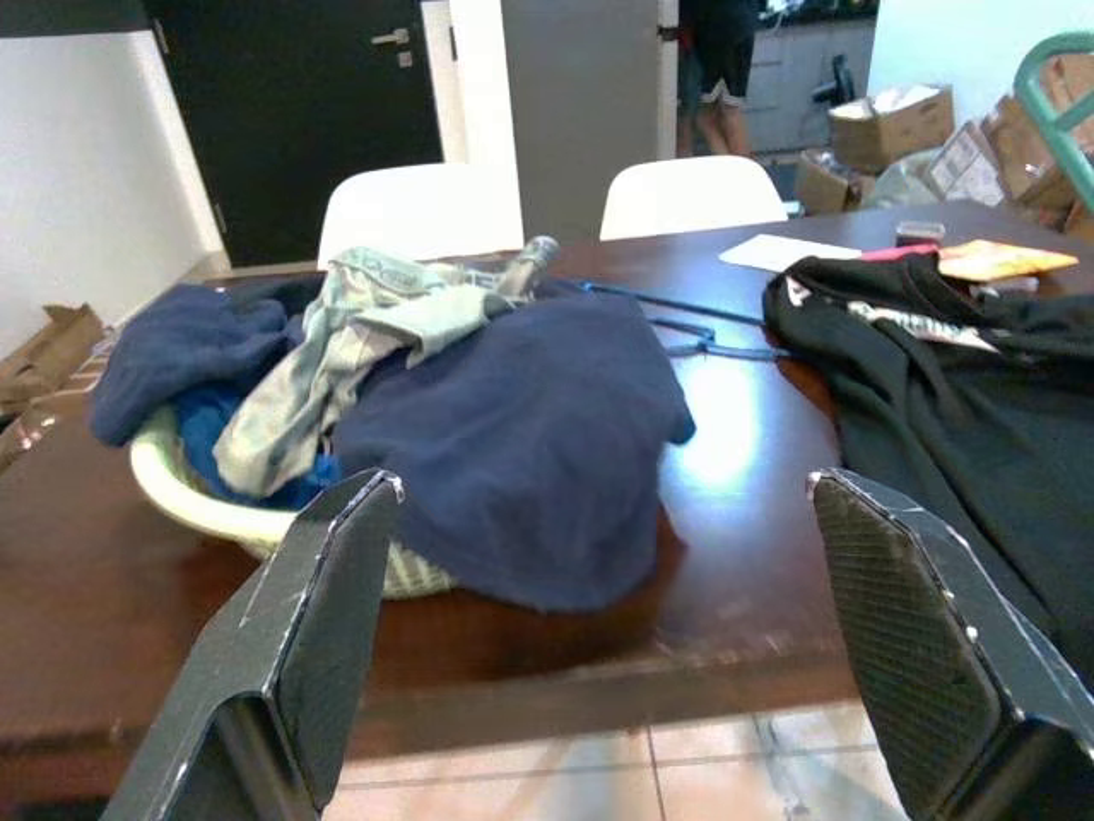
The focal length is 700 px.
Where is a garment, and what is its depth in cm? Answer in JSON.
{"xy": [522, 437], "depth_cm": 31.1}
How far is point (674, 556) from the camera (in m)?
0.381
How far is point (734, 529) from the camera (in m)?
0.398
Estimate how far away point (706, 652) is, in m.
0.324
